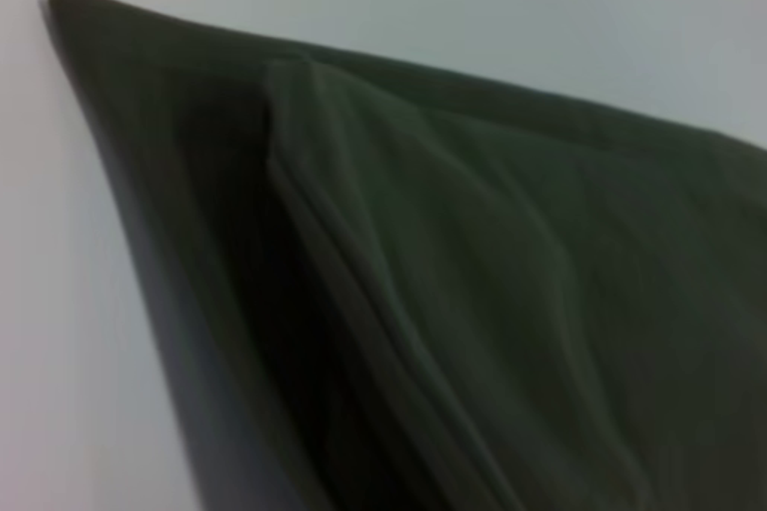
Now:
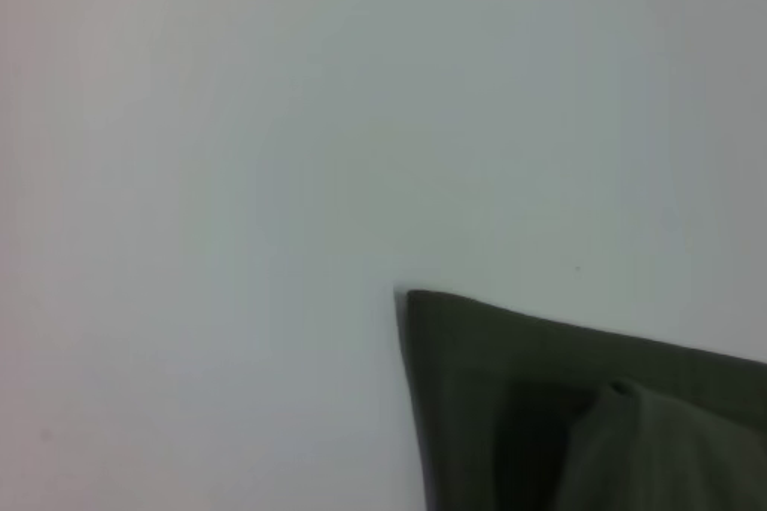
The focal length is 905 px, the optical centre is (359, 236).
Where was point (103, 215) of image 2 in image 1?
out of view
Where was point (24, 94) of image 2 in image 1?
out of view
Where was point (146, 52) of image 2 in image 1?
out of view
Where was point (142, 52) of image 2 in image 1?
out of view
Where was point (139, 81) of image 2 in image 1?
out of view
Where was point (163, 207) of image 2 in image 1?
out of view
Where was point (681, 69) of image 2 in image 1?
out of view
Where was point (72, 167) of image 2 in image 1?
out of view
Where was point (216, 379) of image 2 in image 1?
out of view
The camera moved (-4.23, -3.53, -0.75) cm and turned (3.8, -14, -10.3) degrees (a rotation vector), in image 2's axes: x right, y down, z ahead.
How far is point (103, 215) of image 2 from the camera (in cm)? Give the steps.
Match in image 1: out of view, so can't triangulate
Estimated depth ~ 20.8 cm
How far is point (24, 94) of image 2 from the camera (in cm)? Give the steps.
Match in image 1: out of view, so can't triangulate
Estimated depth ~ 20.8 cm
